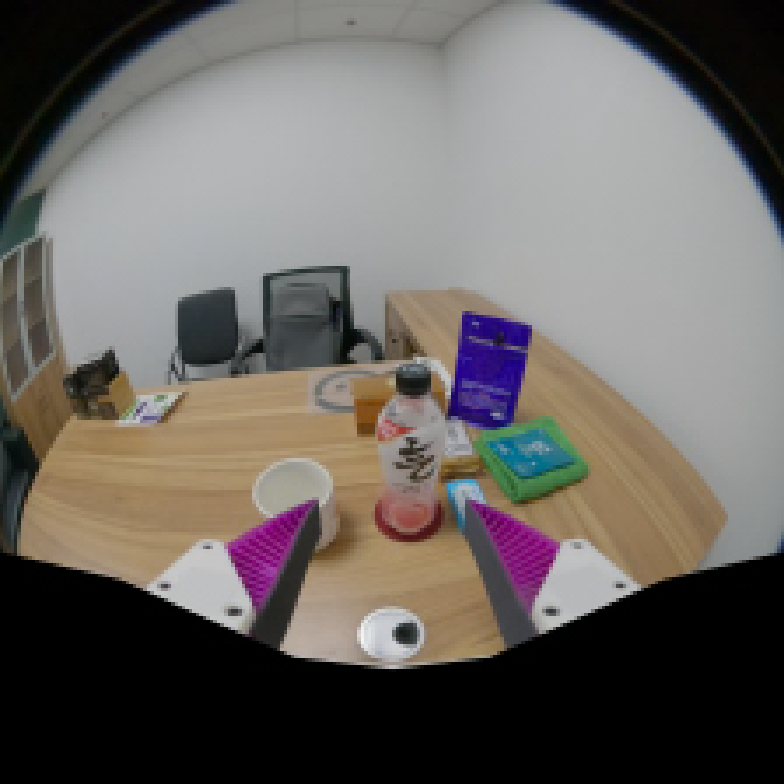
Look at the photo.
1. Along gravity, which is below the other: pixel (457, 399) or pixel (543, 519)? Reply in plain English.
It's pixel (543, 519).
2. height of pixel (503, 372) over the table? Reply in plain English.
Its height is 10.7 cm.
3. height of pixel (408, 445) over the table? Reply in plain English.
It's 15.5 cm up.
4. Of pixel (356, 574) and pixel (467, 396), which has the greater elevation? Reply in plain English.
It's pixel (467, 396).
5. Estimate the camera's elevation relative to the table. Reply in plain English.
It's 33.4 cm up.
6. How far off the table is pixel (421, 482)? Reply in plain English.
Its height is 10.7 cm.
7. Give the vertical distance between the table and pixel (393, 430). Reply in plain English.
It's 16.6 cm up.
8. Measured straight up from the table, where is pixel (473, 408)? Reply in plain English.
It's 3.1 cm up.
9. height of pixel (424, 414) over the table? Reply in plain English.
Its height is 17.9 cm.
